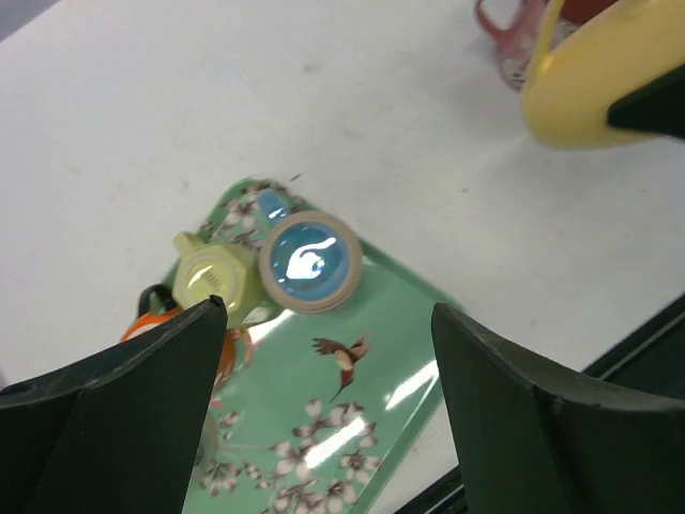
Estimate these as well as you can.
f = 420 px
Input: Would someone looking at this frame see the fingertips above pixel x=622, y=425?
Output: Yes.
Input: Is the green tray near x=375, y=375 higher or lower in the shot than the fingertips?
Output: Lower.
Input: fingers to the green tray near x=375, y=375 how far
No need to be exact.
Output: 30 centimeters.
